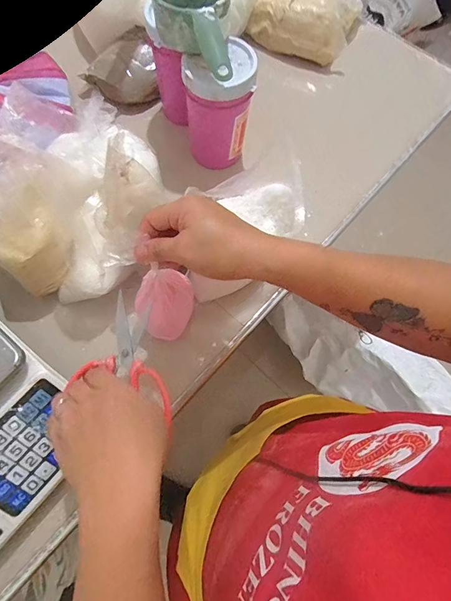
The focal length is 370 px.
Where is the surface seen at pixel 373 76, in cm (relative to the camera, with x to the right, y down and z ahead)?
(27.4, -41.6, 68.2)

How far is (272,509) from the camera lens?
0.278m

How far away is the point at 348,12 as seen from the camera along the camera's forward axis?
61.3 centimetres

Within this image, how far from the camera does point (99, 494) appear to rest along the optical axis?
250mm

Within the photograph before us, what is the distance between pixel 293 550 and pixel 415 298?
0.197 m

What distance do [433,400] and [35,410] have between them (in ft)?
2.727

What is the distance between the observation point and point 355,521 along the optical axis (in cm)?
18.5

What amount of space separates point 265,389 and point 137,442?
103.4 cm

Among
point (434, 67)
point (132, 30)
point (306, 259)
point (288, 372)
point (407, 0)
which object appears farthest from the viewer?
point (407, 0)

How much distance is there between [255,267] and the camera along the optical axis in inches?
11.60

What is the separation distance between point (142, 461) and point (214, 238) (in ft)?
0.577

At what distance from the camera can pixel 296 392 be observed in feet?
3.979

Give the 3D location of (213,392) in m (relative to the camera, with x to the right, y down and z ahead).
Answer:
(-0.044, 0.333, 1.325)

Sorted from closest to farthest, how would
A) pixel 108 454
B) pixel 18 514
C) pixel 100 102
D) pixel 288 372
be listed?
1. pixel 108 454
2. pixel 18 514
3. pixel 100 102
4. pixel 288 372

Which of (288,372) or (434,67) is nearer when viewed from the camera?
(434,67)

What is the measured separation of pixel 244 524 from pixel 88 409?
15.6 centimetres

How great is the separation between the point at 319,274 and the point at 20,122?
0.372 metres

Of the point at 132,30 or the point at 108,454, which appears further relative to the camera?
the point at 132,30

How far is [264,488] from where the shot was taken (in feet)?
1.022

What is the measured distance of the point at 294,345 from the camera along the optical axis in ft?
3.507

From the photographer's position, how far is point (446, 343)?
0.968ft

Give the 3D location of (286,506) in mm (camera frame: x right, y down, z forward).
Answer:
(44, 147, 262)

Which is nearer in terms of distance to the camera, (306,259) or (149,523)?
(149,523)
